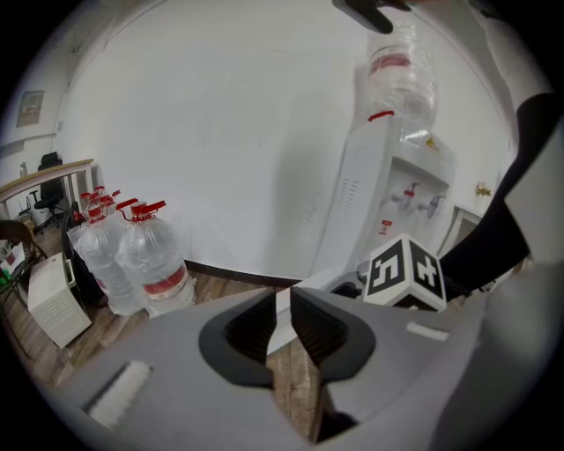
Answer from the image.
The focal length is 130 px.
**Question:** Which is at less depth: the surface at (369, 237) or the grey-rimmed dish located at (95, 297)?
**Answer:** I'd need a view that shows the grey-rimmed dish, and this one doesn't.

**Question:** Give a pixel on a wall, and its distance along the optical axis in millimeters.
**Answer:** (220, 132), 448 millimeters

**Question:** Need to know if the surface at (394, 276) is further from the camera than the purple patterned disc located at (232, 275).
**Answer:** This photo doesn't show any purple patterned disc.

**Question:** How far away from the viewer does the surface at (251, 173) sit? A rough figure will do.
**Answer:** 517 millimeters

